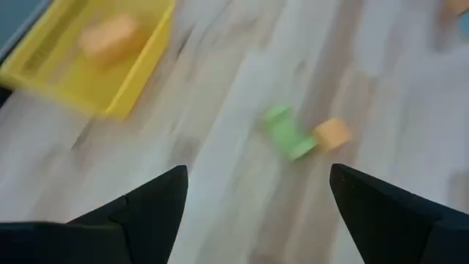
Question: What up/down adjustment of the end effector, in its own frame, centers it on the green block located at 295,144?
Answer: down by 4.5 centimetres

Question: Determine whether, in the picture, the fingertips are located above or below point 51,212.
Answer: above

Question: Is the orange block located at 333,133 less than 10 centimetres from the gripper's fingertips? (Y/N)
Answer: N

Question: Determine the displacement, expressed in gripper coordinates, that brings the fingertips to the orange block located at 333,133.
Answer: right by 9.5 centimetres / down by 3.2 centimetres / forward by 14.8 centimetres

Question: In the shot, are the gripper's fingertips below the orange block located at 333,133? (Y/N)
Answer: Y

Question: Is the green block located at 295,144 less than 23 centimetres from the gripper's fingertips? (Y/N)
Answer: Y

